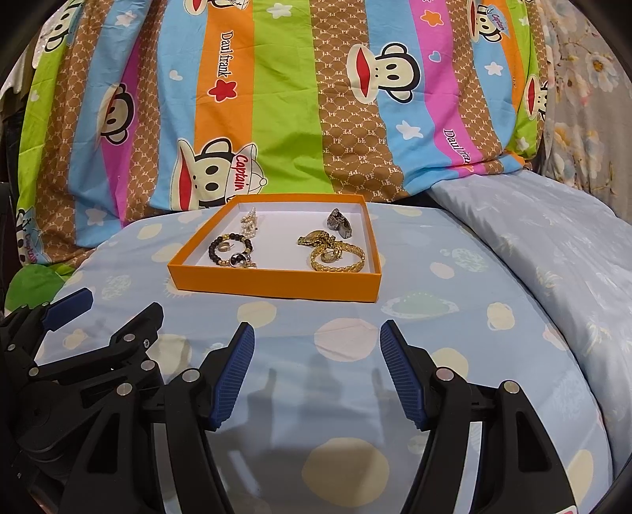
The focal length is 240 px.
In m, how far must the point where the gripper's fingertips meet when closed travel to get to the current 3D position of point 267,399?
0.063

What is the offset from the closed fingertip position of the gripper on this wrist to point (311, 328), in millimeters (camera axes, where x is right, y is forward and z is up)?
(-6, 64, -13)

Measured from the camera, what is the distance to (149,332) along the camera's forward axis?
109 millimetres

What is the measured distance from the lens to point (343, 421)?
0.128m

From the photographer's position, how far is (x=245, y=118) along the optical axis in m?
0.444

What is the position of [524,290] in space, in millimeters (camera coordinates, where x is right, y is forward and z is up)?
(243, 211, -28)

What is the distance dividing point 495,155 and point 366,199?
1.373 ft

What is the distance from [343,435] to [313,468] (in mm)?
28

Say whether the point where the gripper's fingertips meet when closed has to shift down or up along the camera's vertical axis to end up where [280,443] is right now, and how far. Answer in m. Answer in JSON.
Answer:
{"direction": "down", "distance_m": 0.068}

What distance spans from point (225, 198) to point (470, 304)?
1.464 ft

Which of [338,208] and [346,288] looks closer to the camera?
[346,288]

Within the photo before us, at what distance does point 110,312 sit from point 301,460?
25.0cm

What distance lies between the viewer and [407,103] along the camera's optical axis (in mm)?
472

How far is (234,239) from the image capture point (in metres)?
0.315

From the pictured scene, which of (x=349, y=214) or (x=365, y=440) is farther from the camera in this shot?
(x=349, y=214)

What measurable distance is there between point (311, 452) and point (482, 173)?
629 mm

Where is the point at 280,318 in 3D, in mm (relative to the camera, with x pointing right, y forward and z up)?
(-31, 201, -44)

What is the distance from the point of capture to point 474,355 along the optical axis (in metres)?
0.157

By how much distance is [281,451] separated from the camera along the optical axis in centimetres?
11.2

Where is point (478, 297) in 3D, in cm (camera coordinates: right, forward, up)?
(16.4, 21.0, -3.2)

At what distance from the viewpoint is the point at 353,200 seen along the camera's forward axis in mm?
369

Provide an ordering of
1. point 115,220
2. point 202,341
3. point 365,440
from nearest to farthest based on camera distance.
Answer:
1. point 365,440
2. point 202,341
3. point 115,220

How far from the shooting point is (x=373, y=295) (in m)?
0.210

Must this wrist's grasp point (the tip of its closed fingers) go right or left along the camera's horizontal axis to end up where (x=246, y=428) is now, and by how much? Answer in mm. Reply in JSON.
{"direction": "left", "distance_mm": 45}

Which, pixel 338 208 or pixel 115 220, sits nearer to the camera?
pixel 338 208

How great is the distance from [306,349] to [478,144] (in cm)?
65.0

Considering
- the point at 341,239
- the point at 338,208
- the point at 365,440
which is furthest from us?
the point at 338,208
